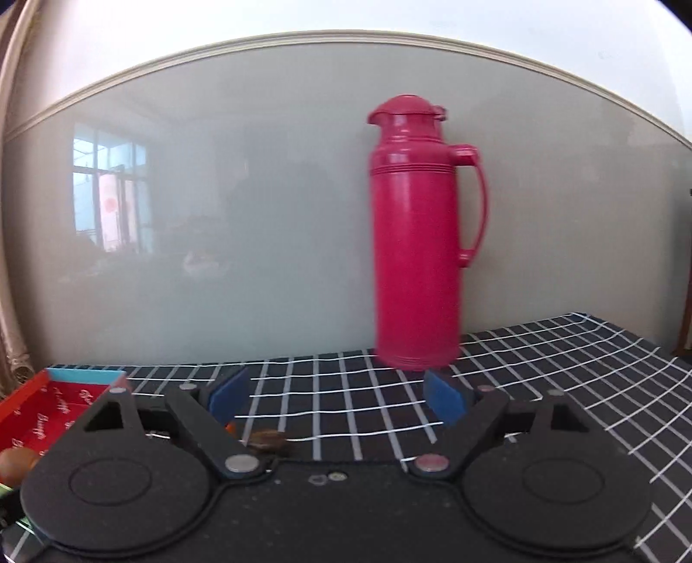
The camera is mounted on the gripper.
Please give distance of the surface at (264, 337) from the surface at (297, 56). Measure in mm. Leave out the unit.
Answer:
492
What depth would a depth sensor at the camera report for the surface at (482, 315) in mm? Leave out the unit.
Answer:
563
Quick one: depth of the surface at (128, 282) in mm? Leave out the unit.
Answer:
497
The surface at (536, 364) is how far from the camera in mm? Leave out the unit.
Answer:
404
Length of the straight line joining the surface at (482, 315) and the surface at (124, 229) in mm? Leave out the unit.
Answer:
678
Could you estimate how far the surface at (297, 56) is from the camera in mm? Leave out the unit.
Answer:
437
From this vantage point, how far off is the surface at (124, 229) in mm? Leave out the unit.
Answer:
477
